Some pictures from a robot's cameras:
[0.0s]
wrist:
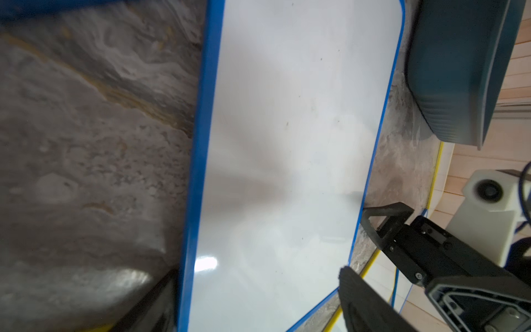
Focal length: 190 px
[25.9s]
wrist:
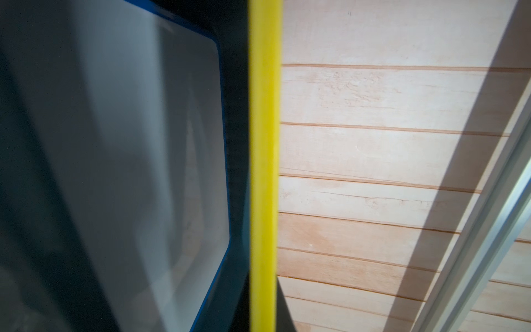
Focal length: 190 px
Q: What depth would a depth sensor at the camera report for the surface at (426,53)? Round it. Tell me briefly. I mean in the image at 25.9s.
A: 20 centimeters.
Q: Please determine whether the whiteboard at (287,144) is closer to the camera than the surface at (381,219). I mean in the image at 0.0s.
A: yep
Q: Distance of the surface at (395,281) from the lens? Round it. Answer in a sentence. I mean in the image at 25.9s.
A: It's 31 centimeters away.
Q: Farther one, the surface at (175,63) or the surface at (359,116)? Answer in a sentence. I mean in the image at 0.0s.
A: The surface at (359,116) is deeper.
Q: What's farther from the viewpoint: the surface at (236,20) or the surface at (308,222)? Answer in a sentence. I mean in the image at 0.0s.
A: The more distant is the surface at (308,222).
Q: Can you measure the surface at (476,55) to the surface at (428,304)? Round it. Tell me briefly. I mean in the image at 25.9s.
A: approx 34 centimeters
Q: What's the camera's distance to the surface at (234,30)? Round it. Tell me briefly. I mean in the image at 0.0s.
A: Depth: 8 centimeters.
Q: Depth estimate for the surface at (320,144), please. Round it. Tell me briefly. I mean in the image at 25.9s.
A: About 25 centimeters.
